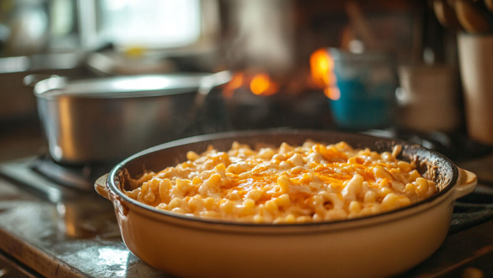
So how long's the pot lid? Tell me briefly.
Best guess, 0.245 m.
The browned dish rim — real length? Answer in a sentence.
It's 0.326 m long.
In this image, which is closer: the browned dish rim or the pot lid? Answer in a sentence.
The browned dish rim is closer.
